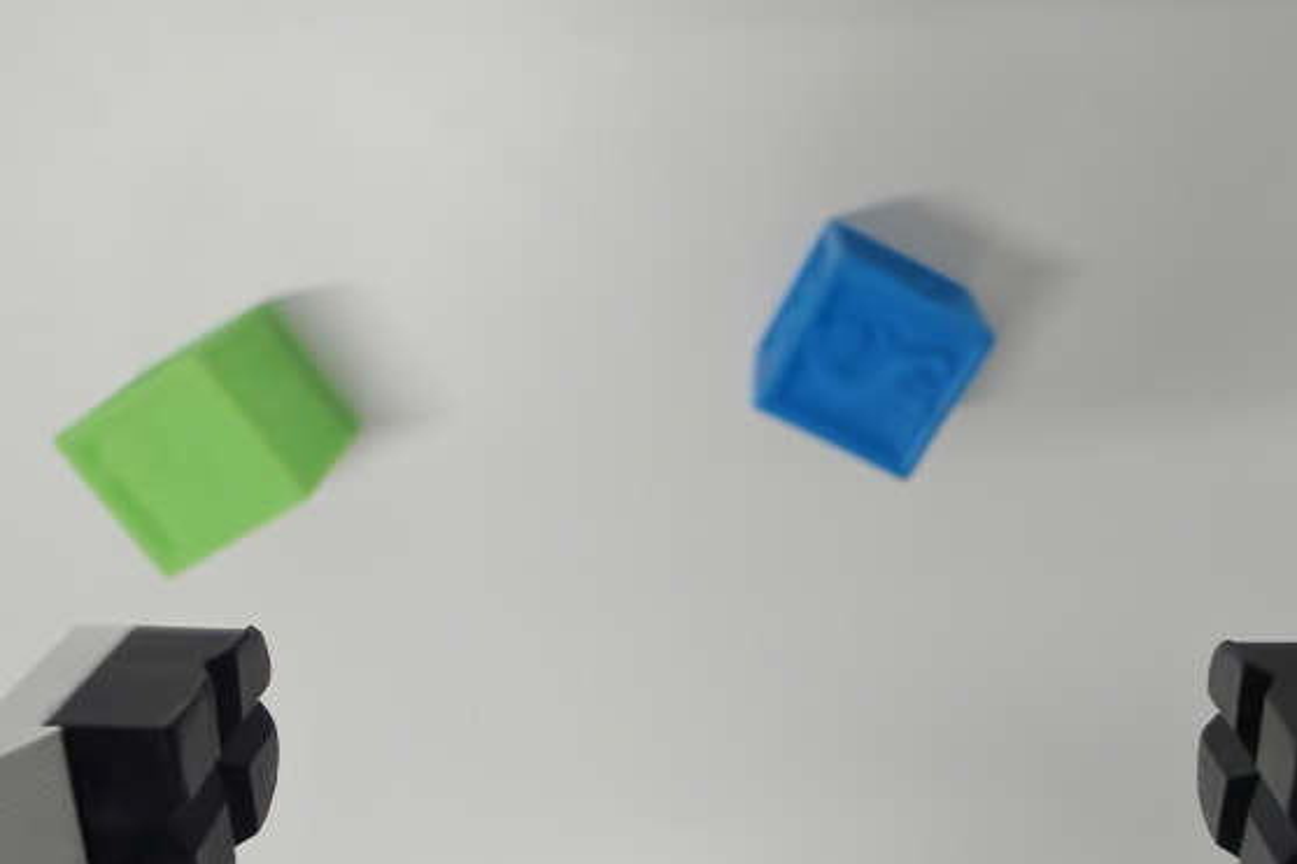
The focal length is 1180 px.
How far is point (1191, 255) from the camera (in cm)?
38.8
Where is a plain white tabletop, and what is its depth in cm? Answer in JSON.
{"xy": [580, 73], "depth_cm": 36.9}
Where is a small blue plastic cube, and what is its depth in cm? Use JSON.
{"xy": [874, 345], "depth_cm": 34.7}
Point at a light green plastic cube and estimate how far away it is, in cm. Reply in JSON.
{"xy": [203, 434], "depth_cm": 35.3}
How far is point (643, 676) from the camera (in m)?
0.439
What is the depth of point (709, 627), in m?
0.432
